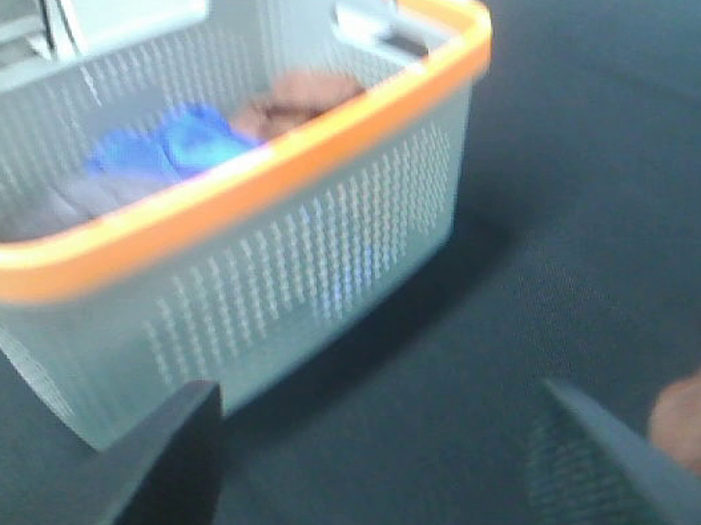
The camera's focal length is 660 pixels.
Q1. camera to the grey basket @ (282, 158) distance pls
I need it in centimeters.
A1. 33.5 cm

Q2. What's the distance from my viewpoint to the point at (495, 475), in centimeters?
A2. 37.6 cm

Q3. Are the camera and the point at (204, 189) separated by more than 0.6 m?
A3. Nope

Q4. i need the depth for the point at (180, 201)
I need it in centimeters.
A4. 30.9 cm

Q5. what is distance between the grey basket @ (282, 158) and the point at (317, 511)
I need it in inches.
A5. 7.5 in

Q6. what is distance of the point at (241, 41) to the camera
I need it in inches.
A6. 23.8 in

